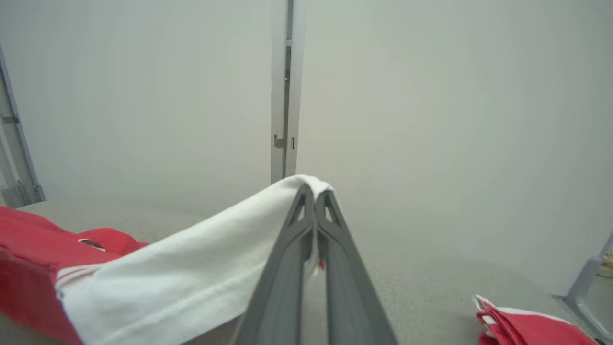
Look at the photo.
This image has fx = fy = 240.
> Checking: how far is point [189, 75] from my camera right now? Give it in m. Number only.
0.687
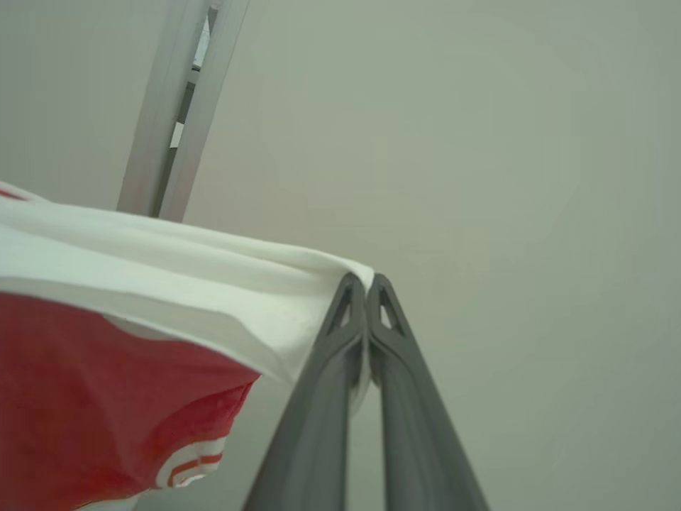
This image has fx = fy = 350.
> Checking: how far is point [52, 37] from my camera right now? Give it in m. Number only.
0.421
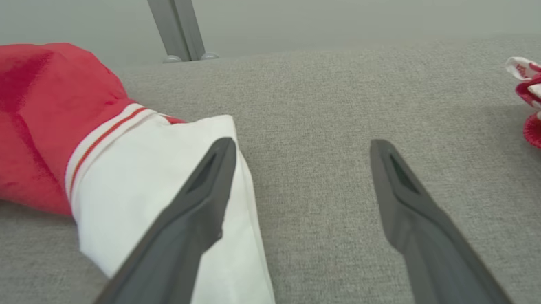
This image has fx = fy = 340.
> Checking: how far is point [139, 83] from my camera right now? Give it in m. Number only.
0.323
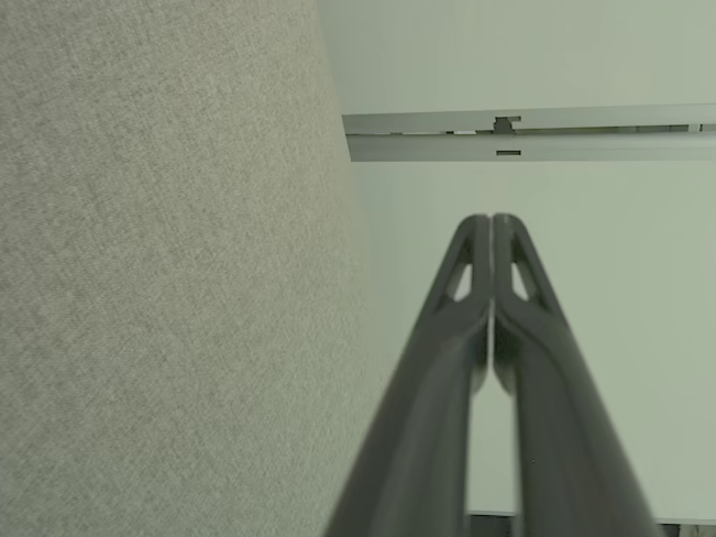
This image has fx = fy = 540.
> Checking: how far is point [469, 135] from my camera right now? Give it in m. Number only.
0.726
